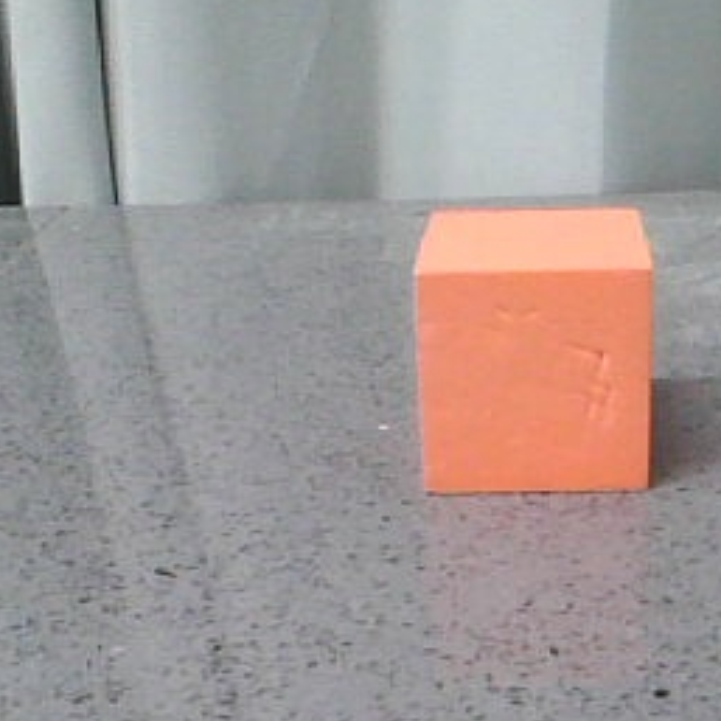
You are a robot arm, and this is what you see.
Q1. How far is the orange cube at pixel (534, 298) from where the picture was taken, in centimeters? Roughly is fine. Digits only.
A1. 34

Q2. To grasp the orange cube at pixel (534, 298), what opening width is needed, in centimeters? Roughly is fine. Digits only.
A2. 6

